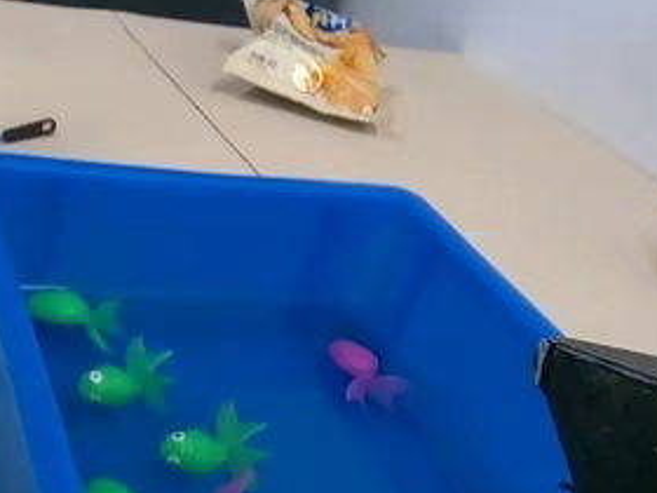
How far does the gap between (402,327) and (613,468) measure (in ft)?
0.931

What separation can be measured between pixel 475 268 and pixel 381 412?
0.063 meters

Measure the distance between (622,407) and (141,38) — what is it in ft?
2.245

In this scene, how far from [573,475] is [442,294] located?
261mm

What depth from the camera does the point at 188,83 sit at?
66.4cm

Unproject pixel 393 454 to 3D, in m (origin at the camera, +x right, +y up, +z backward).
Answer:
(0.022, -0.073, -0.327)

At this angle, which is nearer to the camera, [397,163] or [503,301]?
[503,301]

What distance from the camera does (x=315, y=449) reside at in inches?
12.42

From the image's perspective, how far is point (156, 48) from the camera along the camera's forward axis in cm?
71.8

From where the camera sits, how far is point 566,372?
0.100m

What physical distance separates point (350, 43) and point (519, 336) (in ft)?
1.468

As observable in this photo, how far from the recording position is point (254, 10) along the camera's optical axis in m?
0.761

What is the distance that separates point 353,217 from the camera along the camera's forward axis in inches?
14.48

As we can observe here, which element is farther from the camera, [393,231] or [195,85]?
[195,85]

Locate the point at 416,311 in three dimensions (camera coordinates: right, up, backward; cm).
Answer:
(3.3, -2.5, -36.7)

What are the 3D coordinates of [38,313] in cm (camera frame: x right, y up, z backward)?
(-10.4, -2.3, -31.9)

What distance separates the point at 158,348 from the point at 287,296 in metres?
0.062

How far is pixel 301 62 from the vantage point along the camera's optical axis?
68.7 centimetres

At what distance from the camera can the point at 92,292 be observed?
33.5cm

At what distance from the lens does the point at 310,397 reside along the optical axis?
1.128ft
